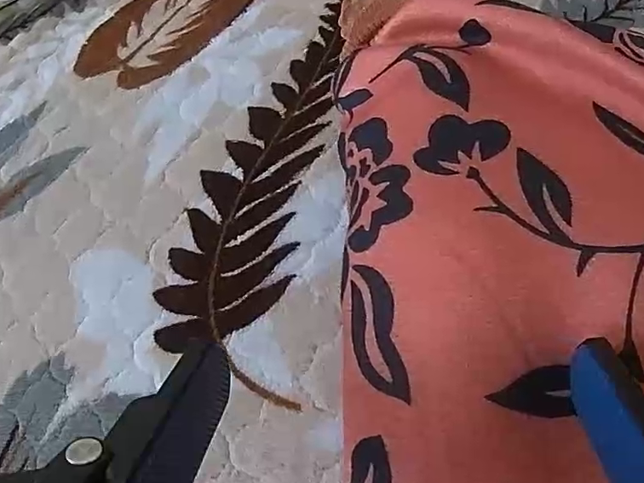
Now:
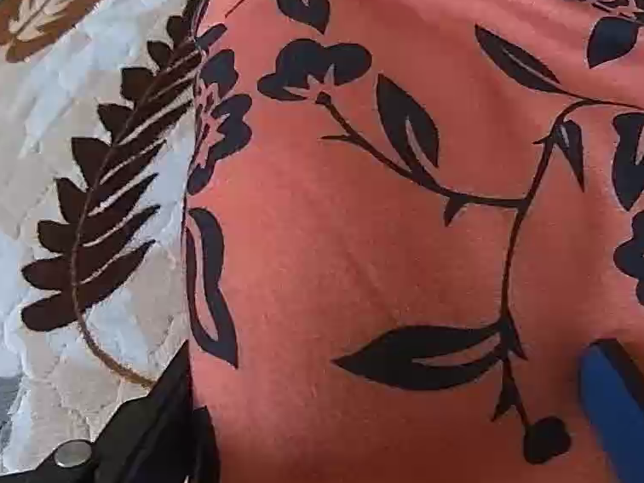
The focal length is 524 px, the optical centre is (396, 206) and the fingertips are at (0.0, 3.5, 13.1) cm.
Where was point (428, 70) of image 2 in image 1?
[558, 141]
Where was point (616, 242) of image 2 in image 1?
out of view
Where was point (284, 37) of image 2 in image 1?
[433, 113]
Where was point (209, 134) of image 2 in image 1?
[370, 198]
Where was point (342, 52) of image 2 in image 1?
[484, 128]
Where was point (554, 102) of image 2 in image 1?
out of view
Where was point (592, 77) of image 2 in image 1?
out of view
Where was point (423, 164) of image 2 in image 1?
[559, 225]
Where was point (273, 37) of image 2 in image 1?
[422, 111]
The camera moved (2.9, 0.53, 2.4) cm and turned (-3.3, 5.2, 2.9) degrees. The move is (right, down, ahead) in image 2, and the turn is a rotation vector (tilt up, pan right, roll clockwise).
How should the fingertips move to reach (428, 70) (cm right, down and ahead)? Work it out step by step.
Match in image 1: (558, 141)
Lens distortion: too large to triangulate
Depth ≈ 13.0 cm
Right of the camera = (x − centre x) × depth ÷ focal length = (428 − 396) × 13.0 ÷ 524 = 0.8 cm
Down from the camera = (y − centre y) × depth ÷ focal length = (70 − 206) × 13.0 ÷ 524 = -3.4 cm
From the fingertips = (right, down, depth) − fingertips = (0.8, -3.4, 13.0) − (0.0, 3.5, 13.1) = (0.8, -6.9, -0.1) cm
Between the fingers? no
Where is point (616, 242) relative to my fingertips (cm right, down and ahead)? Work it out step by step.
Match in image 1: out of view, so can't triangulate
Depth ≈ 11.5 cm
Right of the camera ≈ 5.2 cm
Down from the camera ≈ 0.8 cm
From the fingertips = (right, down, depth) − fingertips = (5.2, 0.8, 11.5) − (0.0, 3.5, 13.1) = (5.2, -2.7, -1.6) cm
Between the fingers? no
